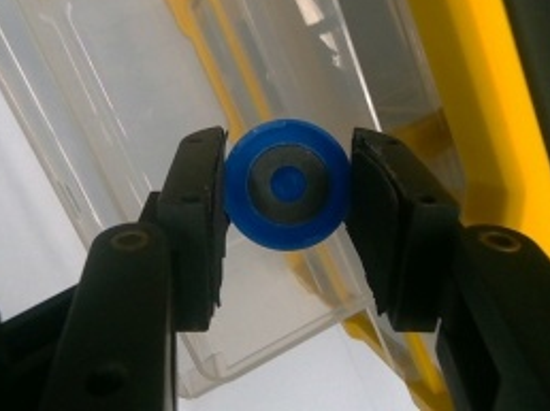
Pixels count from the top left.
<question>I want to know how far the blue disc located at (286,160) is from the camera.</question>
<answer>It's about 9cm away.</answer>
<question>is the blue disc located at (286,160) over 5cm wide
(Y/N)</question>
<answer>N</answer>
